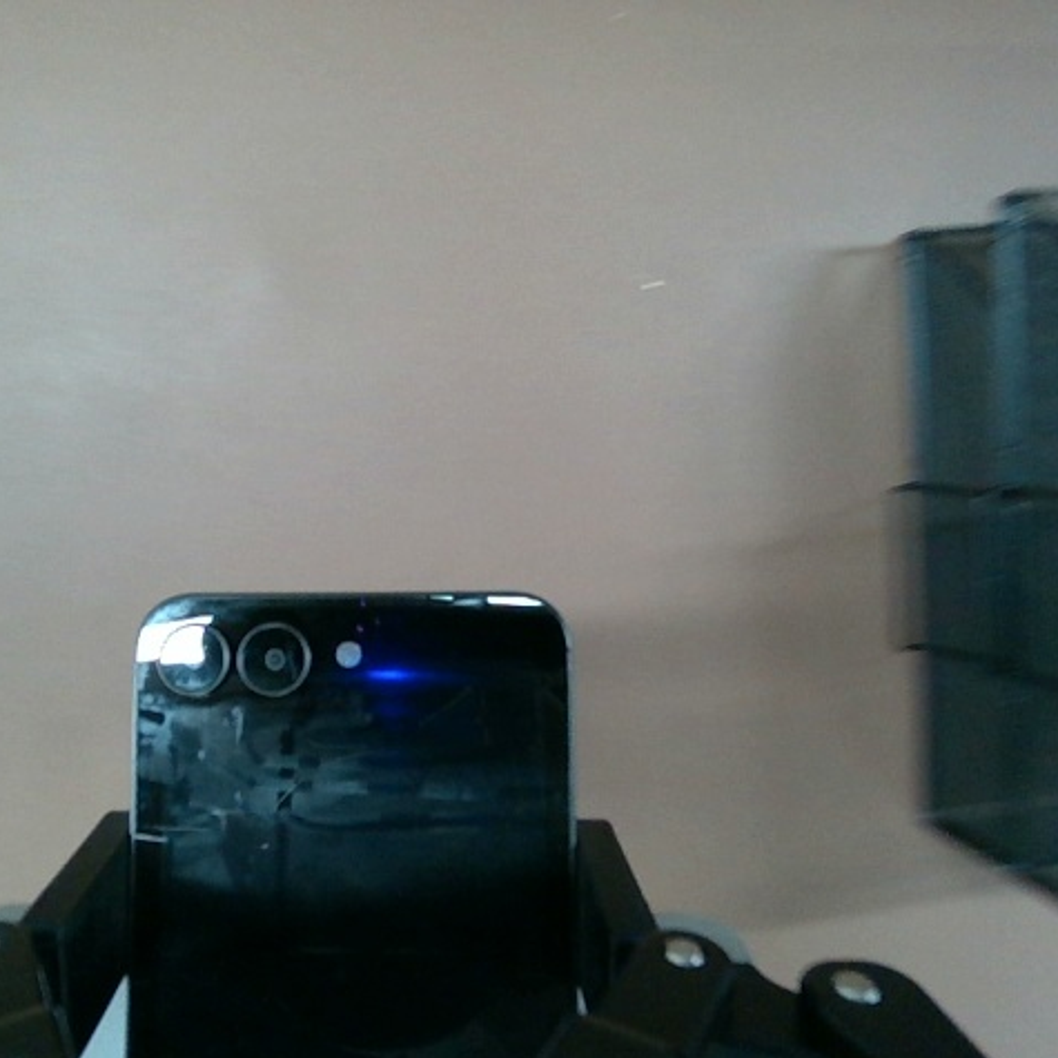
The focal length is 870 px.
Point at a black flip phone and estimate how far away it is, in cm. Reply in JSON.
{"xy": [355, 829], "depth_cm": 14.2}
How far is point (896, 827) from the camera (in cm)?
48.2
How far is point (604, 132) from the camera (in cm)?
43.0
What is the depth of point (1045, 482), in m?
0.375
